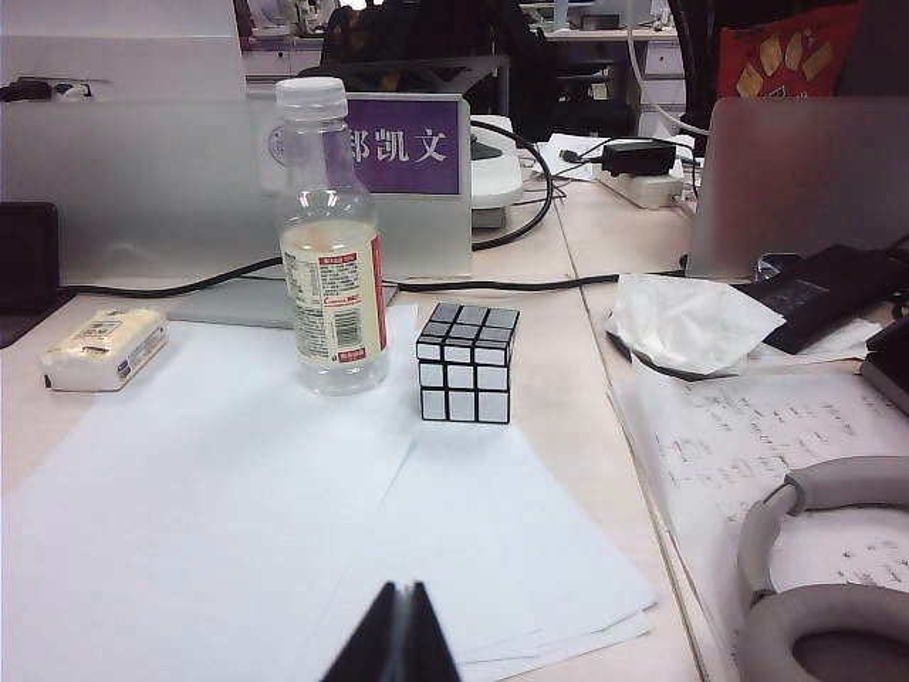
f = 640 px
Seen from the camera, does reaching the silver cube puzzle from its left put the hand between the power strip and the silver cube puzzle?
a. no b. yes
a
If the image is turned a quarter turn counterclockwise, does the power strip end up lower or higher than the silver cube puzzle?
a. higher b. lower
a
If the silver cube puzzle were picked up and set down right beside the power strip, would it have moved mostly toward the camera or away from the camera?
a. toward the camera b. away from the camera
b
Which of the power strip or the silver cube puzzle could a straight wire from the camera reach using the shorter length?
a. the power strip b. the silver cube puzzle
b
